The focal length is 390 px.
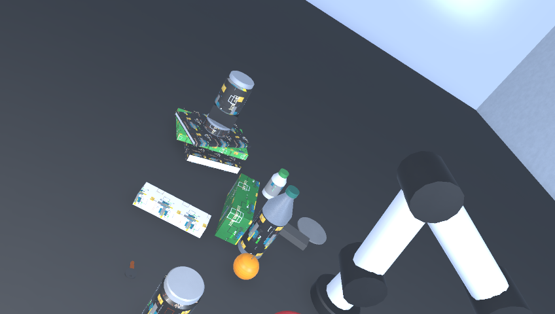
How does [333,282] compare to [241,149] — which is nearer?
[333,282]

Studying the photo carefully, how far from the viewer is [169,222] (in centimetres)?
91.0

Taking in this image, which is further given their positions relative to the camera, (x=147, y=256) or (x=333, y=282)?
(x=333, y=282)

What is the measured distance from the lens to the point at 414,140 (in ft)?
8.333

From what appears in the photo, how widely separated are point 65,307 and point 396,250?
0.640 meters

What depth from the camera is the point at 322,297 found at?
0.935m

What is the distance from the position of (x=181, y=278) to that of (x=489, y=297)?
2.035ft

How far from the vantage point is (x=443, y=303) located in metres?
1.253

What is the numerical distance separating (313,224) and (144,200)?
0.534 m

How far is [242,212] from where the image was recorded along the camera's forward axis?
0.933 metres

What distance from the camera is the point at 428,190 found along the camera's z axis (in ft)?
2.382

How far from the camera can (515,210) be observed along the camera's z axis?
2501mm

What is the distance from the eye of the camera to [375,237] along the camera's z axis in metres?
0.845

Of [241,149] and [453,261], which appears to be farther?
[241,149]

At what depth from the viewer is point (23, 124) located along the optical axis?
910mm

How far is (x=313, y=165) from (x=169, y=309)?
38.73 inches

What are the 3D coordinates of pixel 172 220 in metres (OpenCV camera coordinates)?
(-0.245, 0.148, 0.905)

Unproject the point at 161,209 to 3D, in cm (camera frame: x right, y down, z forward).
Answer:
(-26.6, 12.0, 89.3)

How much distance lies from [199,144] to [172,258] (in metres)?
0.381

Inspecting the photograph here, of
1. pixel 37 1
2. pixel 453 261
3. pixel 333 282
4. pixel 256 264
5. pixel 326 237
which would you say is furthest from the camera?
pixel 37 1

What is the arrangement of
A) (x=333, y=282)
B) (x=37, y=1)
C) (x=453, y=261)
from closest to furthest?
1. (x=453, y=261)
2. (x=333, y=282)
3. (x=37, y=1)

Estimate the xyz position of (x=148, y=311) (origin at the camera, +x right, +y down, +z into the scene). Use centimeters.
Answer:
(-21.5, 25.7, 64.6)

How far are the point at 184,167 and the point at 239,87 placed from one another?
0.274 metres
